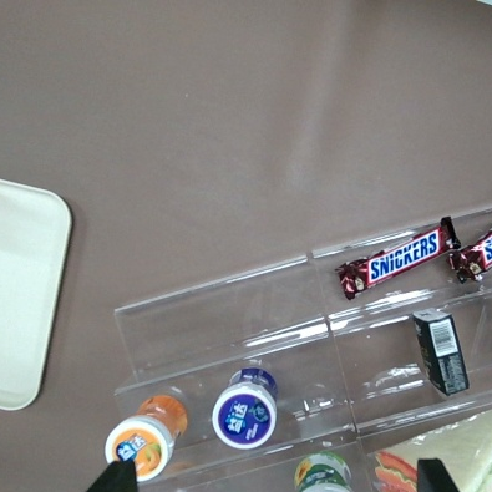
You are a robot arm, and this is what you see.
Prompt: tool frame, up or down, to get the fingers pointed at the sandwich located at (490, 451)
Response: Down

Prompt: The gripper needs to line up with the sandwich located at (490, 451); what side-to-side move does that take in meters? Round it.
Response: 0.15m right

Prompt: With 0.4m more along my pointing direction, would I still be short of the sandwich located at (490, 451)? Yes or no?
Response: No

